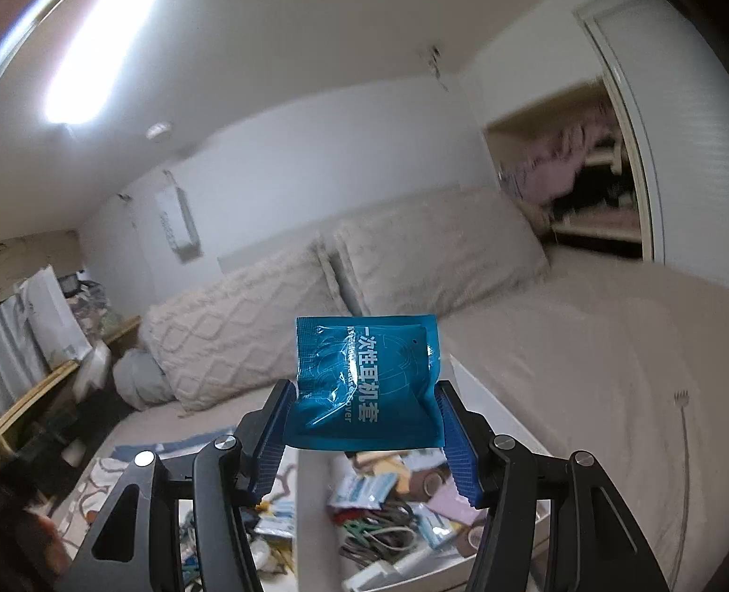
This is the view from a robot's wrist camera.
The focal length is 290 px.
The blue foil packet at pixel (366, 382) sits 11.0 cm from the camera.
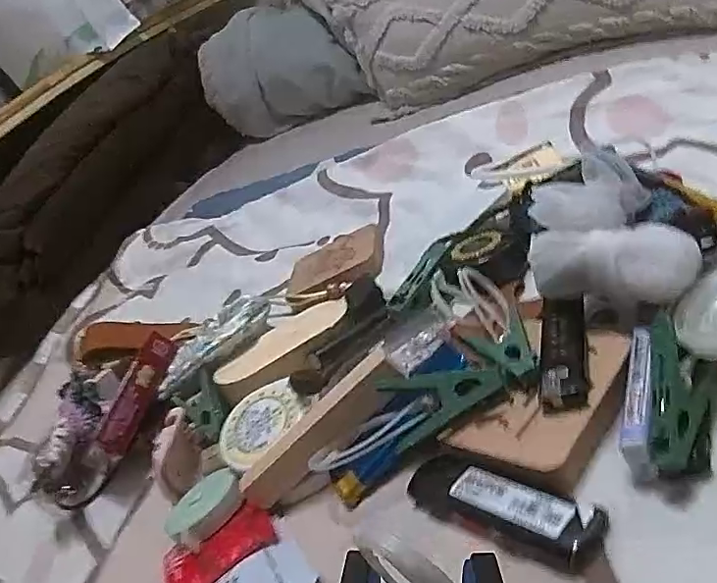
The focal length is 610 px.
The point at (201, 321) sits 51.9 cm from the camera.
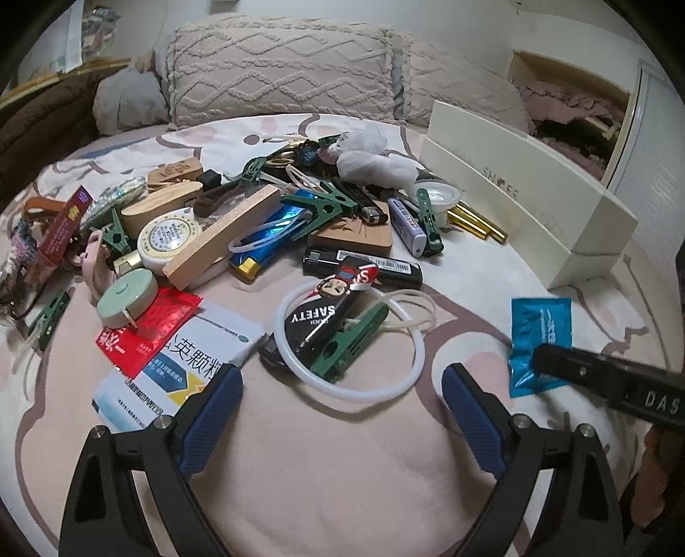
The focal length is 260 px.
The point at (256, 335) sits 12.9 cm from the camera.
